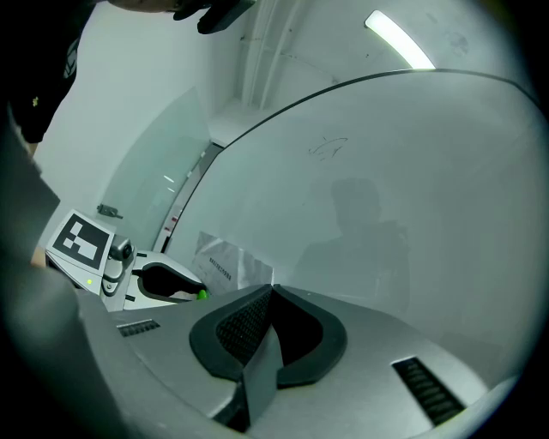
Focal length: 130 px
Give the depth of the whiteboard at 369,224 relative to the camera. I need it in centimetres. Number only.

8.2

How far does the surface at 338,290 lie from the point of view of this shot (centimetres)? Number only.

7.6

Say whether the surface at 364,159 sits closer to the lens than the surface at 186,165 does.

yes

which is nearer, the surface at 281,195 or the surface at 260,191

surface at 281,195

